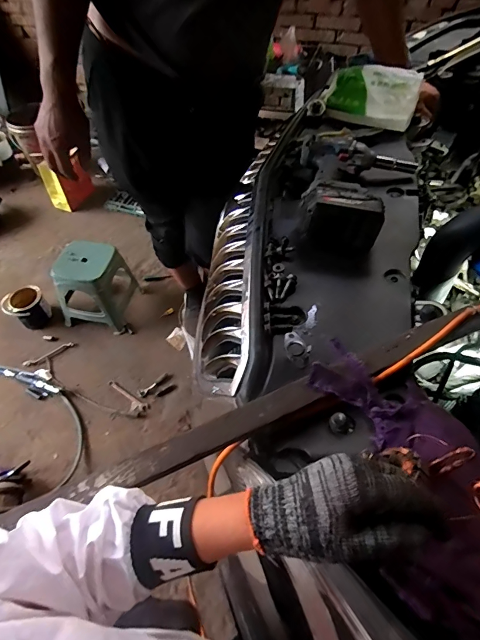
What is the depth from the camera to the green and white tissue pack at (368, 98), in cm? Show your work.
Opposite edges: (333, 87), (417, 103)
Real size across the line of sight ≈ 17.8 cm
Apparent size = √((417 - 333)² + (103 - 87)²) = 86 px
Focal length ≈ 390 px
Depth = focal length · real size / apparent size = 390 · 17.8 / 86 = 80.7 cm
